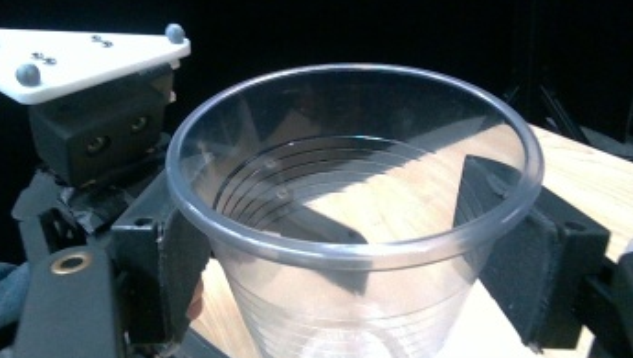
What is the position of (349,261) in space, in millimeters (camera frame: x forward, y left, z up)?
(58, -5, -12)

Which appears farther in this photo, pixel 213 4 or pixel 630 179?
pixel 213 4

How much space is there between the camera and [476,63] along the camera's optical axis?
118.0 centimetres

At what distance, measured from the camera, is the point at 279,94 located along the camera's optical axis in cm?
11.3

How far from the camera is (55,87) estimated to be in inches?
5.30

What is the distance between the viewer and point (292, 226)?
0.447 ft

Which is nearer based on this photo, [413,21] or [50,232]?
[50,232]

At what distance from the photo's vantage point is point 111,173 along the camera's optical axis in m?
0.167

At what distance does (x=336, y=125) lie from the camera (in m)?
0.127

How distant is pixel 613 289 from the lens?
0.068m

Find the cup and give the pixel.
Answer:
(349, 221)

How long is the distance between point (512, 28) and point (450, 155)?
1.298m

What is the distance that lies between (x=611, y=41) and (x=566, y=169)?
896 mm

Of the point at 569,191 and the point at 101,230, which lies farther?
the point at 569,191

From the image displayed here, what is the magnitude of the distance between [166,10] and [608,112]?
1.237 metres

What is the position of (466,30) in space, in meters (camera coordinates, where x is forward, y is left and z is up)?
(1.100, -0.412, 0.409)

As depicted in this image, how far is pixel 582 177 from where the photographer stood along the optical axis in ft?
1.430

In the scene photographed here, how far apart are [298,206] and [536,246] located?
0.077 meters
